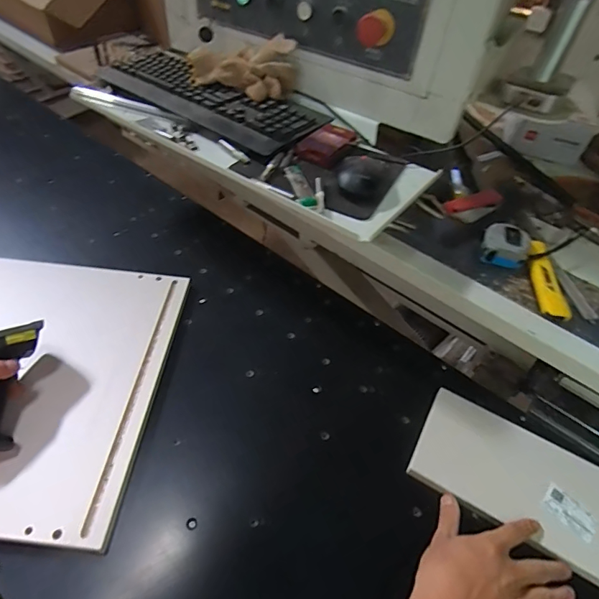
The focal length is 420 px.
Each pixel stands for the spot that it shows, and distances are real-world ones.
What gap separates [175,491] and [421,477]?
1.024 ft

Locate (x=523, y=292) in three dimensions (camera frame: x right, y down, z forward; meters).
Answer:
(0.316, -0.011, 0.620)

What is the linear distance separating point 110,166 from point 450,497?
978 mm

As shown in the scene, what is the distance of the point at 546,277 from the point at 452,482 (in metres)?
0.310

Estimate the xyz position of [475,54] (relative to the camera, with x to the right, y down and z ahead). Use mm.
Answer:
(224, -314, 541)

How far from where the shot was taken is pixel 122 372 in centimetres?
60.3

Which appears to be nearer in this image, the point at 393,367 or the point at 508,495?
the point at 508,495

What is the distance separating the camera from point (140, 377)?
60.7 centimetres

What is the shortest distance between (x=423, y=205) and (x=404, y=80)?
0.187 meters

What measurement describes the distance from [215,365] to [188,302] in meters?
0.137

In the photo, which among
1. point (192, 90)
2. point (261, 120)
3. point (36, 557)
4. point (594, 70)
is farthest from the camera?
point (594, 70)

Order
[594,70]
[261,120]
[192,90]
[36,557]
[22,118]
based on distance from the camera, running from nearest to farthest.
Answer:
[36,557]
[261,120]
[192,90]
[22,118]
[594,70]

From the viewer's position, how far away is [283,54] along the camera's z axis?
0.696 metres

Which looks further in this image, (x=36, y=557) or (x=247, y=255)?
(x=247, y=255)

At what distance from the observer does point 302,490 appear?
561 mm

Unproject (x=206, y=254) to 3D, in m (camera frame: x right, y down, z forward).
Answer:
(-0.180, -0.087, 0.802)

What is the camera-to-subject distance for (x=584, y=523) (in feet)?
1.762

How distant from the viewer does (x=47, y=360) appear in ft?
1.986

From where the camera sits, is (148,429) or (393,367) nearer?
(148,429)

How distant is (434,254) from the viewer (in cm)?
65.7

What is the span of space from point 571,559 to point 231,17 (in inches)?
36.34

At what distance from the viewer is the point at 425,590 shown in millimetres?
442

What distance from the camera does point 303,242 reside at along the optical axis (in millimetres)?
1211
